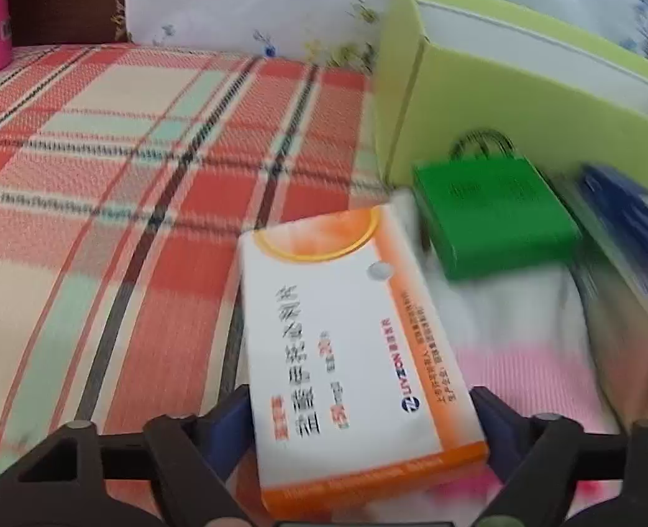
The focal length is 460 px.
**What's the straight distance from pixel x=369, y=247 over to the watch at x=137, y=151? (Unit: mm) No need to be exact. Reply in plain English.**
The camera can't see the watch from here.

**Locate the white-and-orange medicine box and estimate the distance from the camera (mm).**
x=351, y=347, 137 millimetres

**In this image, is the dark green box over 80 millimetres away from the camera? Yes or no?**
yes

